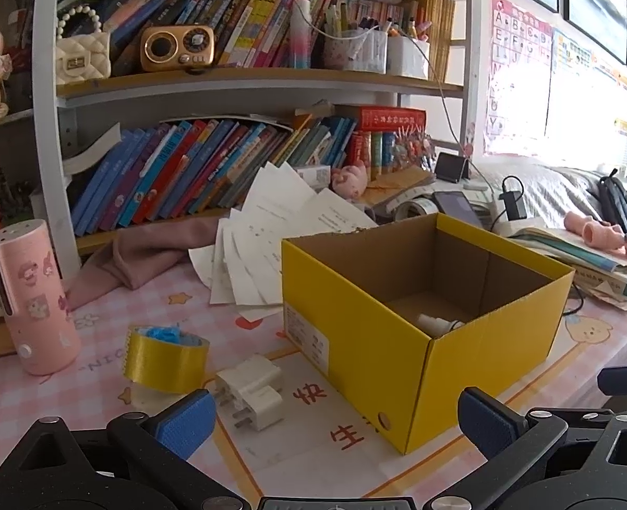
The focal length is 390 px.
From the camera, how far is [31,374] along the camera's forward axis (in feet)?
1.182

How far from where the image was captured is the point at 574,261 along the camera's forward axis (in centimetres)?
57.4

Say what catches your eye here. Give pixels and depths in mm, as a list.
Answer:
- gold tape roll (165, 364): 312 mm
- tall pink cup (37, 298): 342 mm
- pink cloth (144, 259): 598 mm

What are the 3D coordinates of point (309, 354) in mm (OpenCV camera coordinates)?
(-5, 104, 402)

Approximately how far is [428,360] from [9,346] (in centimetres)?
49.7

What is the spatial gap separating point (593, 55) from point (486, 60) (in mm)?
1047

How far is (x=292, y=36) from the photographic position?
0.724 meters

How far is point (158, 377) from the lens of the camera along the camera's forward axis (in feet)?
1.013

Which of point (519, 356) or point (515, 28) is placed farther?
point (515, 28)

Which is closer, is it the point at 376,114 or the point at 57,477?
the point at 57,477

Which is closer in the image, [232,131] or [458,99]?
[232,131]

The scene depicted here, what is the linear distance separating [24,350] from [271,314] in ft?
1.039

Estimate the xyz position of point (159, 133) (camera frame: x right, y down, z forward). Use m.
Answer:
(-0.300, -0.242, 0.695)

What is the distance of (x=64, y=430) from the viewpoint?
0.077 meters

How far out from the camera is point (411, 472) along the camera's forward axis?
0.268 m

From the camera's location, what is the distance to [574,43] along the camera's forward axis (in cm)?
147.9

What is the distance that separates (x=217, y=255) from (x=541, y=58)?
1.700 meters

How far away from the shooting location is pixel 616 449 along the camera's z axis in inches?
2.60
